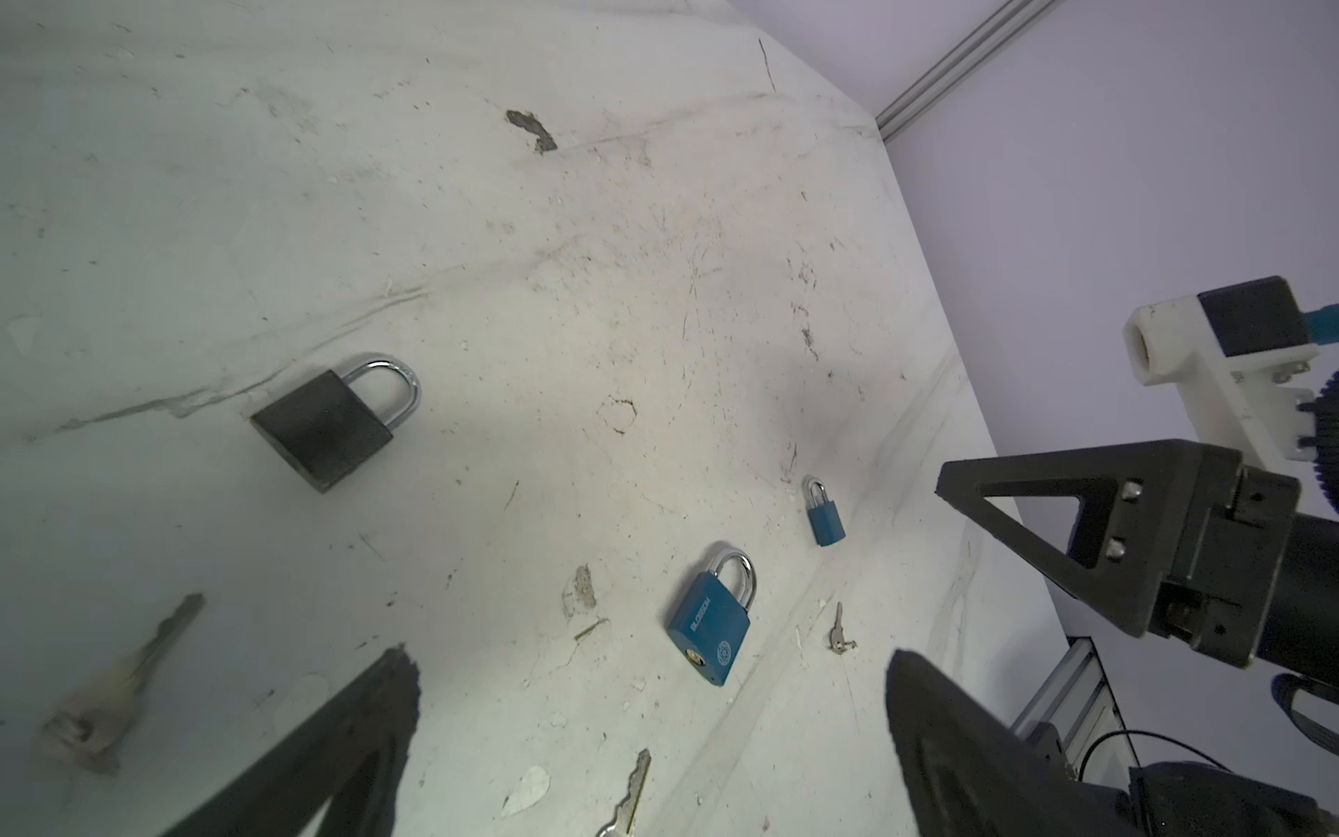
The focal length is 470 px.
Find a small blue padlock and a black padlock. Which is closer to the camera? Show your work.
Small blue padlock: at (708, 626), depth: about 23.0 cm
Black padlock: at (318, 425), depth: about 16.2 cm
Comparison: 16.2 < 23.0
Closer: black padlock
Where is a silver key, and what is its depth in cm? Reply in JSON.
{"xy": [625, 812], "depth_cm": 19.4}
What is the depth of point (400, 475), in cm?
18.3
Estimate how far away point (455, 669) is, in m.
0.17
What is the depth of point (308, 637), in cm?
15.3
